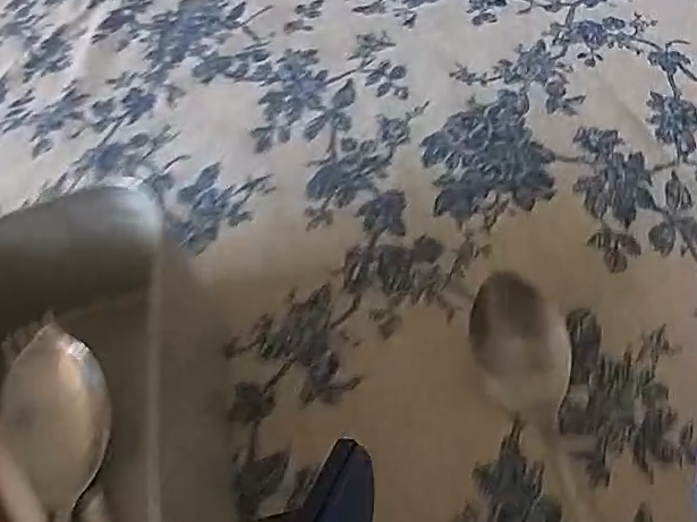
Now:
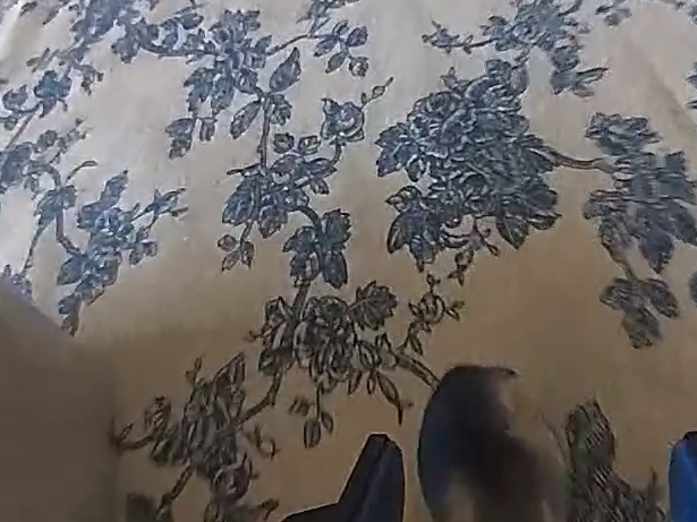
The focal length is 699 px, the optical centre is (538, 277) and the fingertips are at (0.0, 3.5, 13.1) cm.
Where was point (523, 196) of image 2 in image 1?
[530, 179]
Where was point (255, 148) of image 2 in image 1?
[326, 148]
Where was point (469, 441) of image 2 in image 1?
[501, 330]
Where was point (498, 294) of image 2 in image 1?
[515, 241]
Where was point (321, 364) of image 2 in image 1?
[391, 286]
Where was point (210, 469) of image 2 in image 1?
[306, 360]
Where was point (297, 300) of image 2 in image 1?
[369, 247]
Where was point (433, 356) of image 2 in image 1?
[471, 279]
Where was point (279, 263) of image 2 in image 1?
[352, 224]
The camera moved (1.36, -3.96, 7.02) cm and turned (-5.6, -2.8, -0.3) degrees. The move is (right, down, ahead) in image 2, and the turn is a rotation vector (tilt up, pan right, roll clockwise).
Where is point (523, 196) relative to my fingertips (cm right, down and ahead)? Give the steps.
Same point in image 1: (530, 179)
Lens distortion: small
Without the rotation = (530, 179) rotated by (5.6, 2.8, 0.3) degrees = (565, 108)
Shift in y = 108 − 196 = -88 px
Pixels from centre = 108 − 277 = -169 px
Depth = (focal length × move down − pixels from centre × move ahead) ÷ shift = (699 × (-3.96) − (-169) × 7.02) ÷ (-88) = (-2768.04 − (-1186.38)) ÷ (-88) = -1581.66 ÷ (-88) = 18.0 cm
Right of the camera = (x − centre x) × depth ÷ focal length = (523 − 538) × 18.0 ÷ 699 = -0.4 cm
Down from the camera = (y − centre y) × depth ÷ focal length = (196 − 277) × 18.0 ÷ 699 = -2.1 cm
From the fingertips = (right, down, depth) − fingertips = (-0.4, -2.1, 18.0) − (0.0, 3.5, 13.1) = (-0.4, -5.6, 4.9) cm
Between the fingers? no
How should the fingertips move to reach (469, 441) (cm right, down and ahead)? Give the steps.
Same point in image 1: (501, 330)
Lens distortion: small
Without the rotation = (501, 330) rotated by (5.6, 2.8, 0.3) degrees = (535, 261)
Shift in y = 261 − 441 = -180 px
Pixels from centre = 261 − 277 = -16 px
Depth = (focal length × move down − pixels from centre × move ahead) ÷ shift = (699 × (-3.96) − (-16) × 7.02) ÷ (-180) = (-2768.04 − (-112.32)) ÷ (-180) = -2655.72 ÷ (-180) = 14.8 cm
Right of the camera = (x − centre x) × depth ÷ focal length = (469 − 538) × 14.8 ÷ 699 = -1.5 cm
Down from the camera = (y − centre y) × depth ÷ focal length = (441 − 277) × 14.8 ÷ 699 = 3.5 cm
From the fingertips = (right, down, depth) − fingertips = (-1.5, 3.5, 14.8) − (0.0, 3.5, 13.1) = (-1.5, 0.0, 1.7) cm
Between the fingers? no
